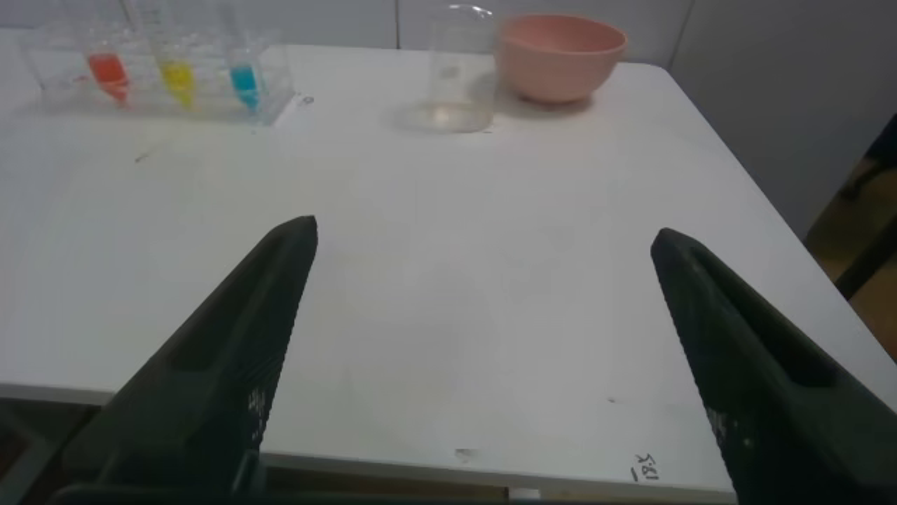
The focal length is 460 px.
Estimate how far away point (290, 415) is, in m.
0.243
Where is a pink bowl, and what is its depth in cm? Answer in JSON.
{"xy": [558, 54], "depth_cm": 46.0}
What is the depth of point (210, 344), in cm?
8.0
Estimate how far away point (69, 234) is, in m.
0.344
